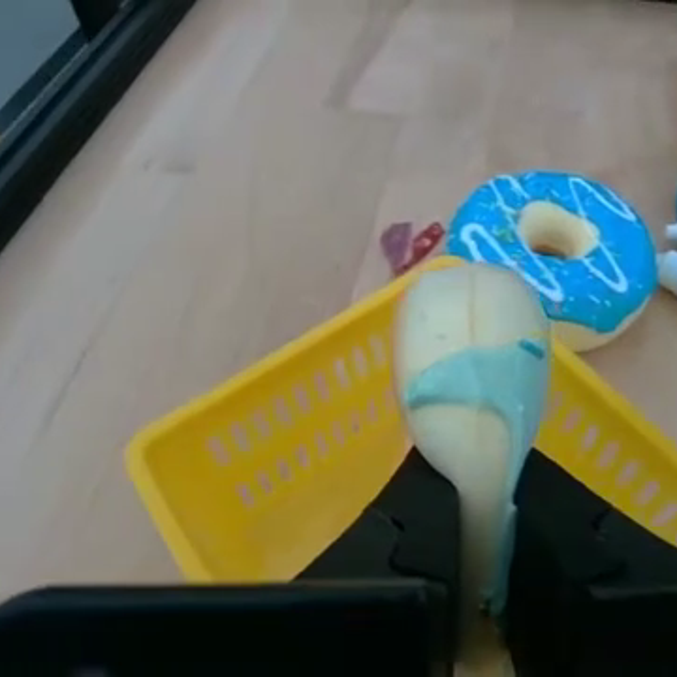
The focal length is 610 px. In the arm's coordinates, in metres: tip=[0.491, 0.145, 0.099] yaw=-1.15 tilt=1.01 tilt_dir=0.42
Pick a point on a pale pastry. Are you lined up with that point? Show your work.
Pale pastry: pixel (472, 384)
Where the gripper would land, going straight down: (465, 451)
Offset right in the image ≈ -0.002 m
Offset up in the image ≈ -0.004 m
Image right, in the arm's axes = (cos(yaw), sin(yaw)) = (cos(-1.15), sin(-1.15)) = (0.408, -0.913)
Image up, in the arm's axes = (-sin(yaw), cos(yaw)) = (0.913, 0.408)
Move = offset right * image right + offset up * image up = -0.002 * (0.408, -0.913) + (-0.004) * (0.913, 0.408) = (-0.004, 0.000) m
Target = tip + move = (0.491, 0.145) + (-0.004, 0.000) = (0.487, 0.145) m
Length of the move = sqrt((-0.004)^2 + 0.000^2) = 0.004 m
Lined up (within 0.02 m)? 0.004 < 0.02, so yes
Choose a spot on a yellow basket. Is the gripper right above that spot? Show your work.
Yellow basket: pixel (254, 469)
Where the gripper would land, going straight down: (465, 451)
Offset right in the image ≈ -0.056 m
Offset up in the image ≈ 0.031 m (as if seen from straight overhead; perspective puts the point's pixel below the landing spot)
Image right, in the arm's axes = (cos(yaw), sin(yaw)) = (cos(-1.15), sin(-1.15)) = (0.408, -0.913)
Image up, in the arm's axes = (-sin(yaw), cos(yaw)) = (0.913, 0.408)
Move = offset right * image right + offset up * image up = -0.056 * (0.408, -0.913) + 0.031 * (0.913, 0.408) = (0.005, 0.064) m
Target = tip + move = (0.491, 0.145) + (0.005, 0.064) = (0.496, 0.209) m
Length of the move = sqrt(0.005^2 + 0.064^2) = 0.064 m
Lined up (within 0.02 m)? 0.064 >= 0.02, so no
